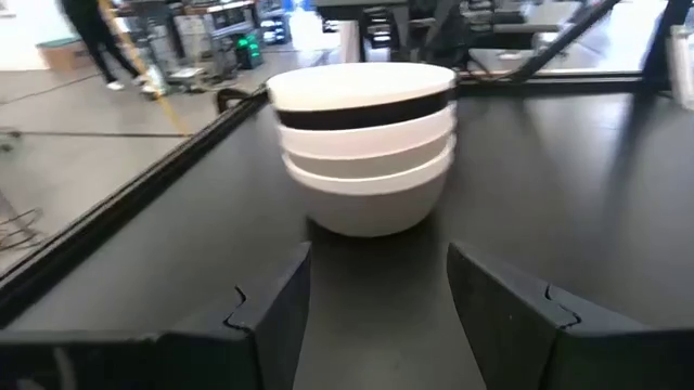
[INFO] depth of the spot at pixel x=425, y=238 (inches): 13
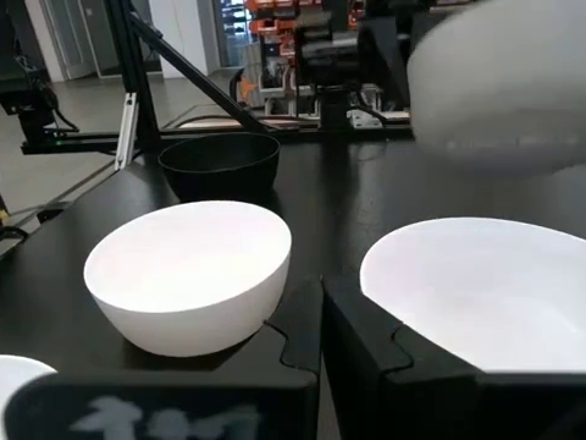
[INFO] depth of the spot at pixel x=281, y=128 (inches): 29
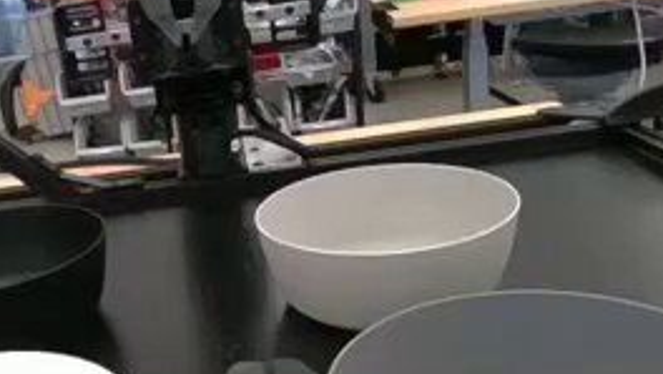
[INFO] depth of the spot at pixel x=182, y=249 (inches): 25
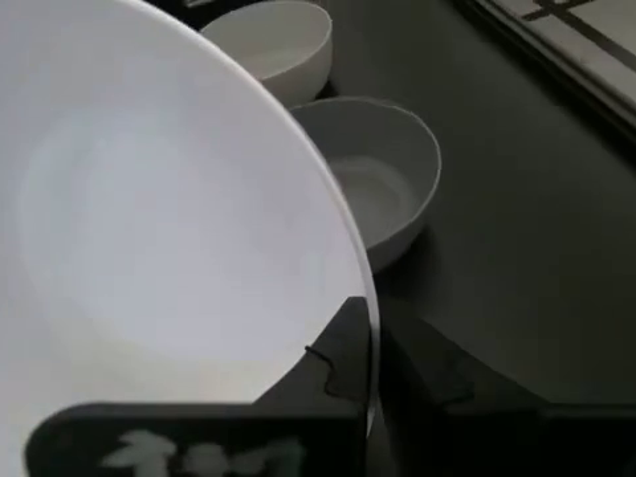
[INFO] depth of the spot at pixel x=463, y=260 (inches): 12
